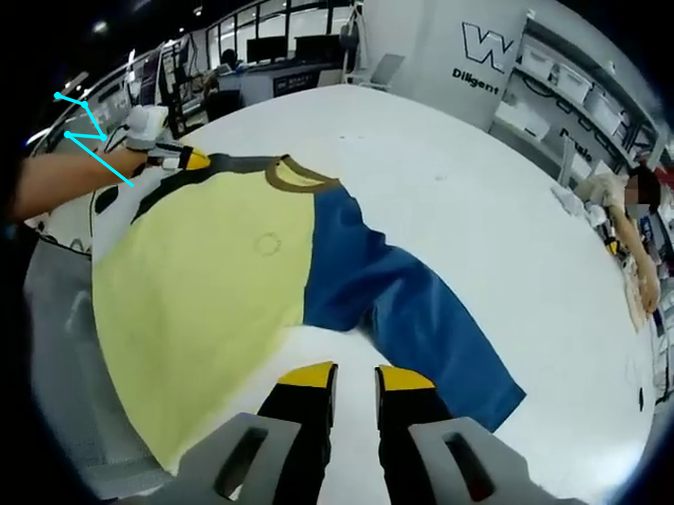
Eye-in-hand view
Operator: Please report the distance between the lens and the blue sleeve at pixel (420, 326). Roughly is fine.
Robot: 21 centimeters.
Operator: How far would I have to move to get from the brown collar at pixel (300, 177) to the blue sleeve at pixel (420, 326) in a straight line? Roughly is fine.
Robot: 27 centimeters.
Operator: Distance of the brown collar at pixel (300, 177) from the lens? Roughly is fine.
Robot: 33 centimeters.
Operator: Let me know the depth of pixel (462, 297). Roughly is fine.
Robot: 24 centimeters.
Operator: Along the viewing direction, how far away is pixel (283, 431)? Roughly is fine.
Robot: 5 centimeters.
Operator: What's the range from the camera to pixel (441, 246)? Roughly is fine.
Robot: 28 centimeters.
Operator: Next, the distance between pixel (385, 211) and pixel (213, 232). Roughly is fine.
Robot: 24 centimeters.
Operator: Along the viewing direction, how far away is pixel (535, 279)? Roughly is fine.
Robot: 26 centimeters.
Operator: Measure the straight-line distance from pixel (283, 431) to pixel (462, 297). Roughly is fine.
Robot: 24 centimeters.
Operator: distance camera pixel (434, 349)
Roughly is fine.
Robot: 20 centimeters.
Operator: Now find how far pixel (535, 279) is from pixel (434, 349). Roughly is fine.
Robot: 23 centimeters.
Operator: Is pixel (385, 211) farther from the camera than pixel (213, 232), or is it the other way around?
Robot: Pixel (385, 211).
